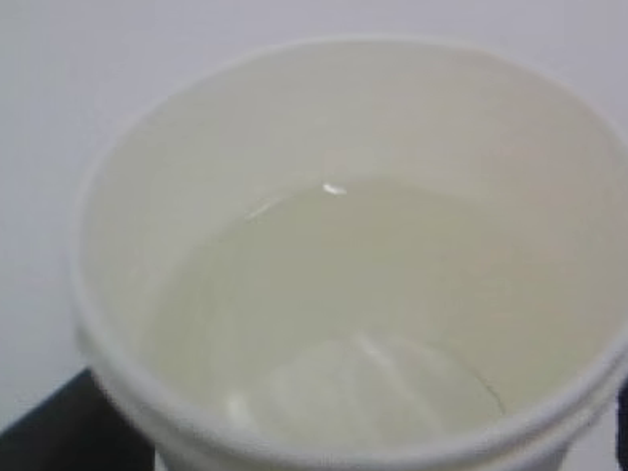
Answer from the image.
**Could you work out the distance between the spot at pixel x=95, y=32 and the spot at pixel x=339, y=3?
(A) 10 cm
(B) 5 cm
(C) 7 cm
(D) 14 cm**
A

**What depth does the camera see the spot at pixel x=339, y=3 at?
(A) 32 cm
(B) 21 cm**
A

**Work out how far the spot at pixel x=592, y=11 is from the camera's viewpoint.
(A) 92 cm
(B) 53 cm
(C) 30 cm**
C

